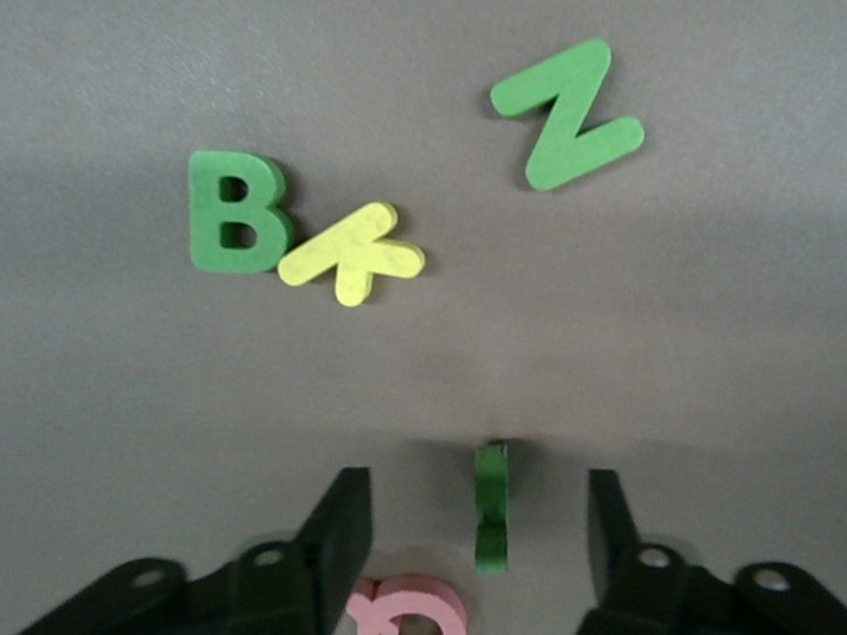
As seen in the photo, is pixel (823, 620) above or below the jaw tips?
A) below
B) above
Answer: A
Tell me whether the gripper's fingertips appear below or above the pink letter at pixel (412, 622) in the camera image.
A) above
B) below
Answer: A
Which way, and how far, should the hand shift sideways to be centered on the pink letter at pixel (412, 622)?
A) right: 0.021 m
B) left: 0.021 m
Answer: B
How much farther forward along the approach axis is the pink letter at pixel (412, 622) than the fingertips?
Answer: 0.019 m
